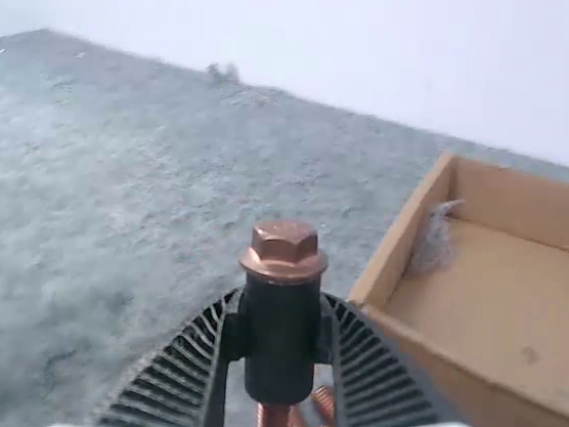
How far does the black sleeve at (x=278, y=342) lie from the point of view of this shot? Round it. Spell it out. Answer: twelve centimetres
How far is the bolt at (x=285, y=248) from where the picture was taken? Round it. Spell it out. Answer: eleven centimetres
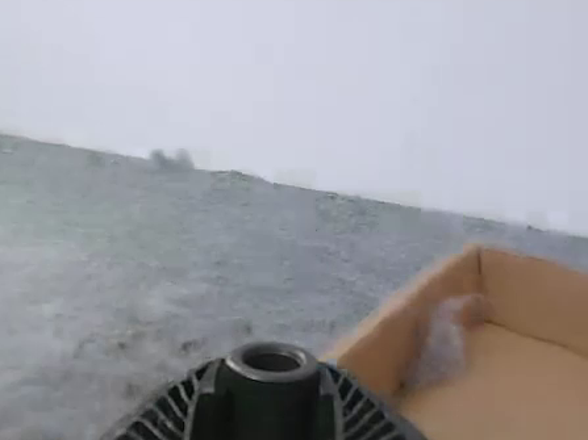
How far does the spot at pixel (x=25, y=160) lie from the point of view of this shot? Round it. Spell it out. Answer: sixty-one centimetres
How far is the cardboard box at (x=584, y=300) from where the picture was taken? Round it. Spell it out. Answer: thirty centimetres
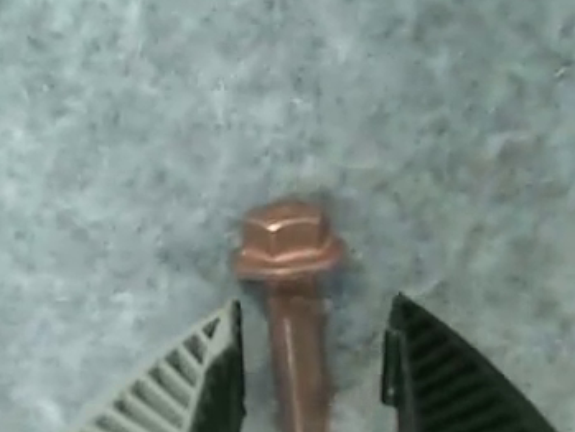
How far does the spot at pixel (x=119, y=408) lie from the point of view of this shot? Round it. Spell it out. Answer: ten centimetres
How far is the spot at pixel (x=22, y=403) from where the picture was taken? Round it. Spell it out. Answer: fourteen centimetres
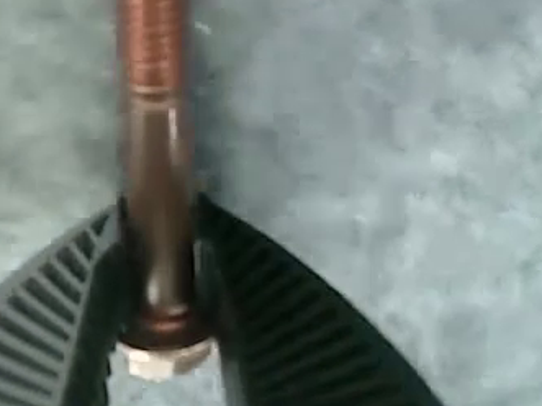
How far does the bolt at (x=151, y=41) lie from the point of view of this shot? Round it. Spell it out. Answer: ten centimetres
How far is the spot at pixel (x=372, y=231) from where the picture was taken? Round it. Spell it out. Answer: thirteen centimetres
